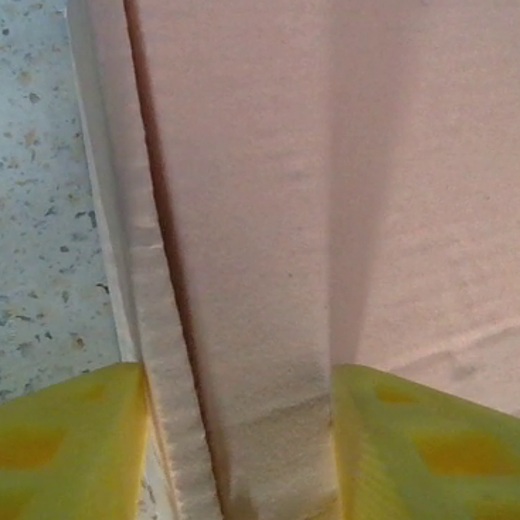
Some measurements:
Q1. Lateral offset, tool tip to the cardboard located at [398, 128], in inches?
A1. 1.2 right

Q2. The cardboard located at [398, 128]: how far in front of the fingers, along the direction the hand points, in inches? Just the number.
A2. 1.2

